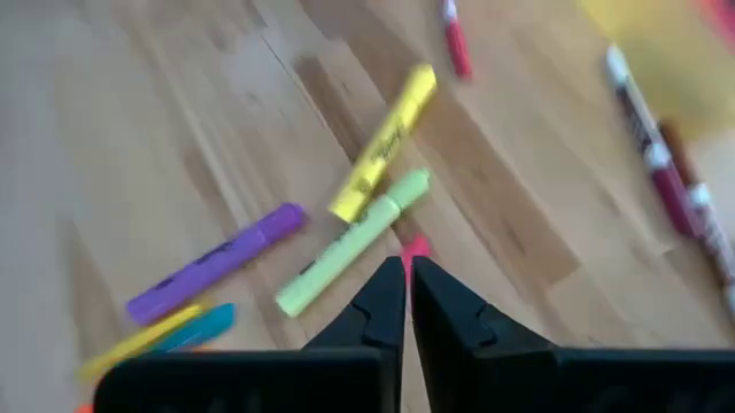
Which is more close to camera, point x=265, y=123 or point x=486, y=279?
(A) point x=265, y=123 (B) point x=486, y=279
B
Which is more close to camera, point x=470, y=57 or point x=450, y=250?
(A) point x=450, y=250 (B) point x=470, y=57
A
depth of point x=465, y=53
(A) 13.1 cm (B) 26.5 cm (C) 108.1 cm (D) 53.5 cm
B
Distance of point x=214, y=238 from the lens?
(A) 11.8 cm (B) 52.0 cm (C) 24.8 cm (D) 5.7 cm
C
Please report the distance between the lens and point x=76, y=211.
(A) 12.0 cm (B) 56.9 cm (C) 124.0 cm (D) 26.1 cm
D
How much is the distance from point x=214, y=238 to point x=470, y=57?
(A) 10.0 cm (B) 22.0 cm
B
